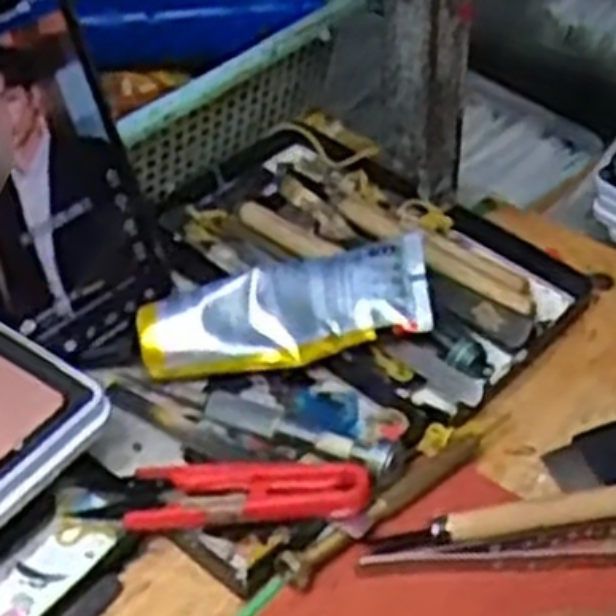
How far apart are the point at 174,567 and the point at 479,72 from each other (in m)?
0.474

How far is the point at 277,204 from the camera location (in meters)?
0.535

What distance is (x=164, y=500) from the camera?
42.3 centimetres

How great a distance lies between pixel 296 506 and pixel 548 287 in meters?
0.164

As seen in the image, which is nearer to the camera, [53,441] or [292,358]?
[53,441]

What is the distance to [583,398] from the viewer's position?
0.468 m

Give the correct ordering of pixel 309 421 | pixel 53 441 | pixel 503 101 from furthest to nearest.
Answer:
pixel 503 101 → pixel 309 421 → pixel 53 441

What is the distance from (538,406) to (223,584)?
0.142 m

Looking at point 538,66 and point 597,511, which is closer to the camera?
point 597,511

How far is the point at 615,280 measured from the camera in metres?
0.516

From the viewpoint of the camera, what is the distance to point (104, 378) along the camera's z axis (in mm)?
482

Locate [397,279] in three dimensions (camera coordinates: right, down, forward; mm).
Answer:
(35, -11, 457)

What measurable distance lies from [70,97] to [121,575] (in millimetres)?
174

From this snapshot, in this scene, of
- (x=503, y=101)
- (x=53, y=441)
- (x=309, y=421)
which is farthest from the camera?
(x=503, y=101)

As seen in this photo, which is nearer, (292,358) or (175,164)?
(292,358)

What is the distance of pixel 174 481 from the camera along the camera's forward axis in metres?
0.425

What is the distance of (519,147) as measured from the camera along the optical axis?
2.394 ft

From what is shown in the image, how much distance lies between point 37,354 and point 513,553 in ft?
0.591

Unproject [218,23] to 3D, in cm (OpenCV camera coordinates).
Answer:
(-4.0, -13.0, 54.2)

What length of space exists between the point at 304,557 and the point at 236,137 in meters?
0.221

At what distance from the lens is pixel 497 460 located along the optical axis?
1.476 ft

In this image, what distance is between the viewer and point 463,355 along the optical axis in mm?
470

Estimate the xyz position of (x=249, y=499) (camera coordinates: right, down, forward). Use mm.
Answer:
(-20, 65, 411)
